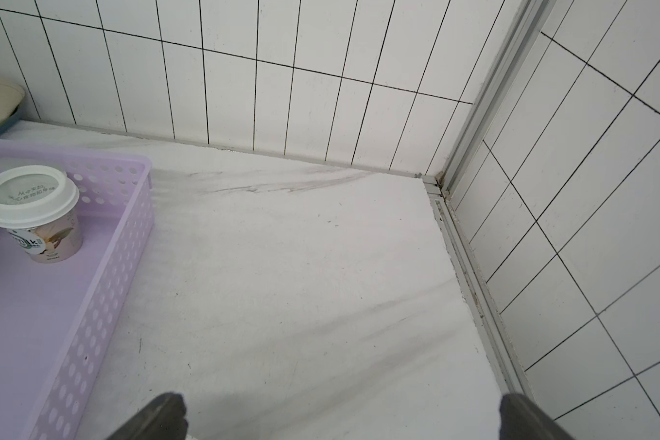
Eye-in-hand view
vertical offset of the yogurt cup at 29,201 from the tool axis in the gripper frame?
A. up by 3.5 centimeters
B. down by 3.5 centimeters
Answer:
B
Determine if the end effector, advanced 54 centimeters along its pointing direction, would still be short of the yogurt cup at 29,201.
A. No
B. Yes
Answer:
A
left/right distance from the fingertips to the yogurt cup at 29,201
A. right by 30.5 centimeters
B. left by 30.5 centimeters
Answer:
B
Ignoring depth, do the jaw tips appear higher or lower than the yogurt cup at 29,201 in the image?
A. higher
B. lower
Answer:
B
